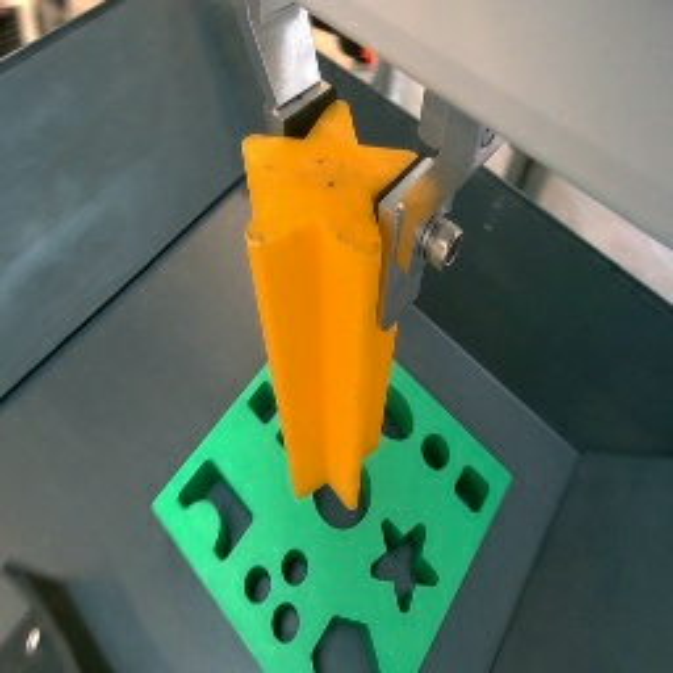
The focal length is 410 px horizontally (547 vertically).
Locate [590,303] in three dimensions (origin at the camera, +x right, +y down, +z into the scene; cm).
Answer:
(23.8, -2.2, 37.0)

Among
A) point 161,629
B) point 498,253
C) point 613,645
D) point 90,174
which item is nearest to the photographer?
point 613,645

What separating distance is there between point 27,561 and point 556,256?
53.5cm

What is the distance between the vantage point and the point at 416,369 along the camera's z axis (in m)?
0.469

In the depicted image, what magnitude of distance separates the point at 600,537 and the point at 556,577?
48 mm

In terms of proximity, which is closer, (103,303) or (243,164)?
(103,303)

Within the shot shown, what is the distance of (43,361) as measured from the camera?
45.8 cm

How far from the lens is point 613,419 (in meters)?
0.397

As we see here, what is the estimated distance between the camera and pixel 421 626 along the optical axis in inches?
12.70

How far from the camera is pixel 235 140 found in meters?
0.575

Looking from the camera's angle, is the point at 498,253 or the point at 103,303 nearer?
the point at 498,253

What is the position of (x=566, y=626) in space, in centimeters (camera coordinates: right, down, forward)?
(19.7, 18.1, 33.6)

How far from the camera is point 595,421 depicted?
411 millimetres

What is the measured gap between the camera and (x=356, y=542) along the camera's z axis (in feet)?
1.137

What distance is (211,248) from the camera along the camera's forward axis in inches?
20.94

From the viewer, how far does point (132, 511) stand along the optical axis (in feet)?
1.313

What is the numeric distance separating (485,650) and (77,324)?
496 millimetres

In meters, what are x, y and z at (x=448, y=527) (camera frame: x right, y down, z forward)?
(0.103, 0.124, 0.353)

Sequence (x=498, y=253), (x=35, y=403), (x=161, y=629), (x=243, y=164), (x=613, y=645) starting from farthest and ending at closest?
(x=243, y=164)
(x=35, y=403)
(x=498, y=253)
(x=161, y=629)
(x=613, y=645)

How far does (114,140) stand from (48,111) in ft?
0.220

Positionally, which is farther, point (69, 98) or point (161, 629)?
point (69, 98)

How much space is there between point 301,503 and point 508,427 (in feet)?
0.785

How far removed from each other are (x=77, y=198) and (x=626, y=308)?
0.572 m
